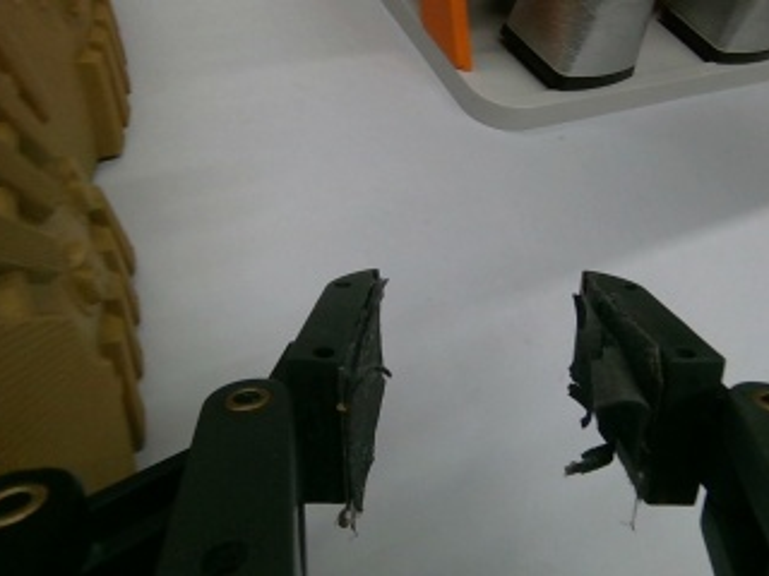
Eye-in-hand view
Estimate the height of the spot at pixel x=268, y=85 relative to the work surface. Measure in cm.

approx. 0.0 centimetres

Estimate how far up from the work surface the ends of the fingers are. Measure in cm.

approx. 4.9 centimetres

